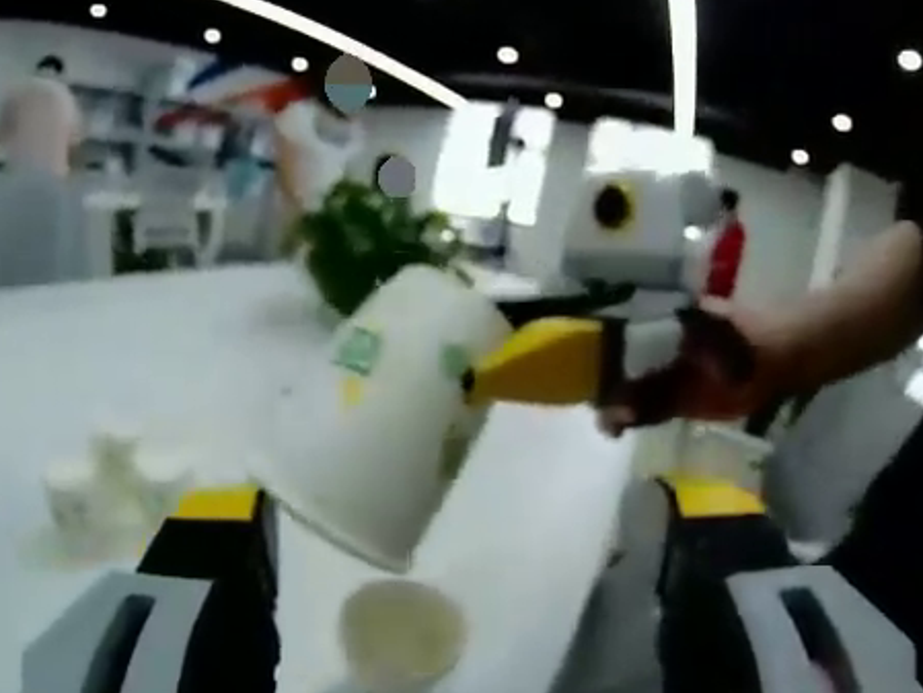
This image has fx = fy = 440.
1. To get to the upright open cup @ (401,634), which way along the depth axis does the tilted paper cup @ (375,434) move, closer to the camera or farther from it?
farther
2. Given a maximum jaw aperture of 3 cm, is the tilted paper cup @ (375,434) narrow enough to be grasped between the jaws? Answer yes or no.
no
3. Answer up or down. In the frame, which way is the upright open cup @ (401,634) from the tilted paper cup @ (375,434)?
down
